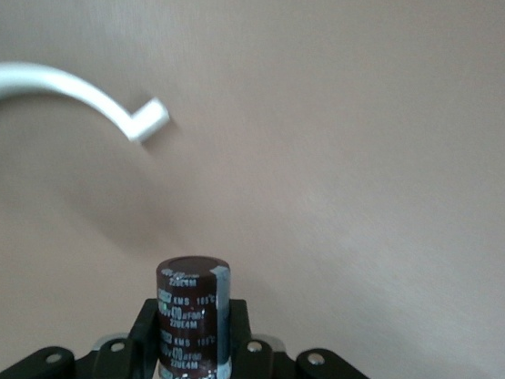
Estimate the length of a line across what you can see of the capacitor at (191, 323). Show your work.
Actual span ≈ 2.7 cm
Opposite edges: (159, 323), (229, 323)
Apparent span = 229 - 159 = 70 px
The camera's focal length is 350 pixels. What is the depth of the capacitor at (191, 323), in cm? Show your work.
Distance from the camera = focal length × actual span / apparent span = 350 × 2.7 / 70 = 13.5 cm
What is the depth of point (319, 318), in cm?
23.9
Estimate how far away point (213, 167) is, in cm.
22.2
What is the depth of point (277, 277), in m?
0.234
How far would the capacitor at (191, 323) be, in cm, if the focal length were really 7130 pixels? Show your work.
Distance from the camera = focal length × actual span / apparent span = 7130 × 2.7 / 70 = 275.0 cm
